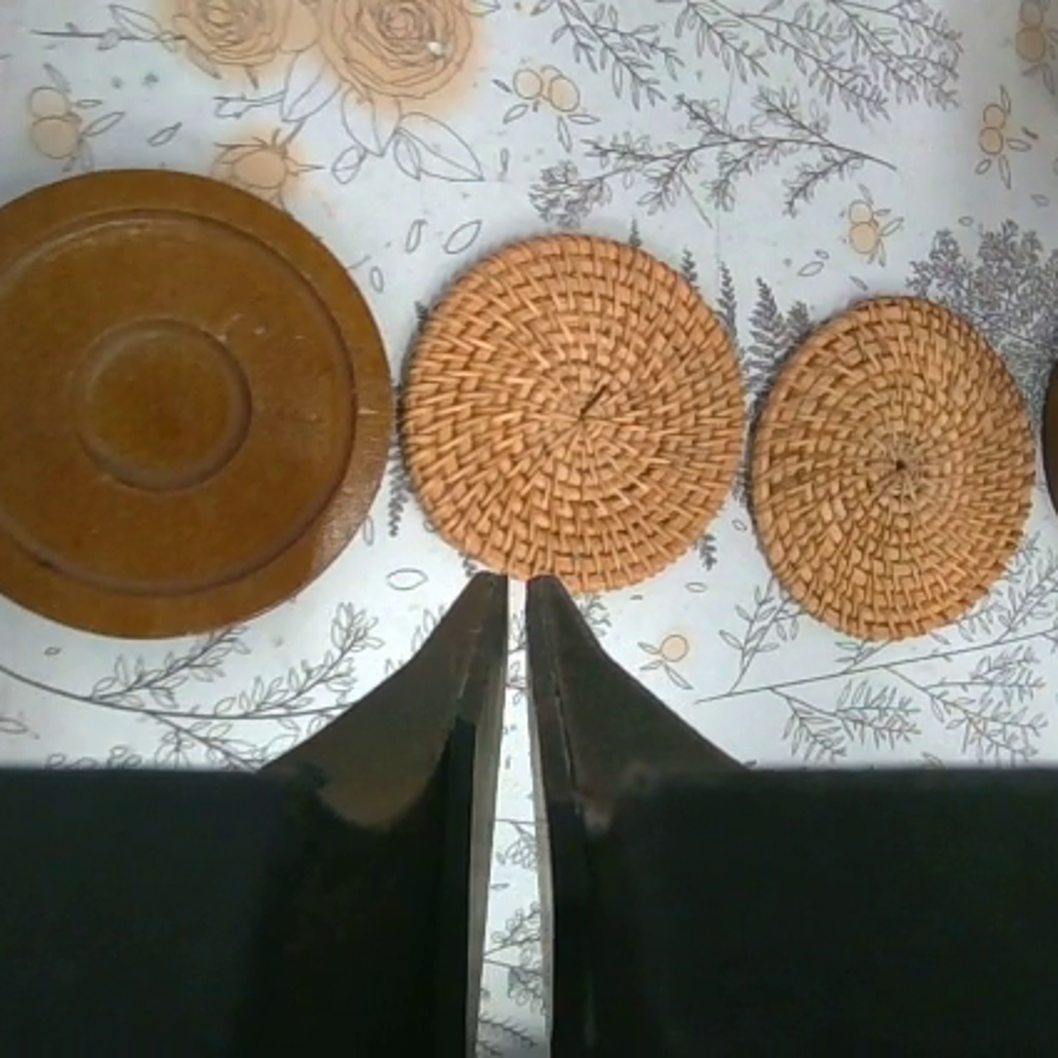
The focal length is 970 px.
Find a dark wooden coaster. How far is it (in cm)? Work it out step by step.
Position in the image: (145, 387)
Opposite edges: (143, 173), (143, 636)
Size in pixels = 636 - 173 = 463 px
Actual size ~ 10.7 cm
Depth = focal length * actual size / size in pixels = 970 * 10.7 / 463 = 22.4 cm
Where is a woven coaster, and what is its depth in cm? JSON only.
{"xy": [571, 397], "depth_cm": 26.3}
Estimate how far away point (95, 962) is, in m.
0.030
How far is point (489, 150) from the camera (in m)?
0.258
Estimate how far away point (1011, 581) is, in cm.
32.6
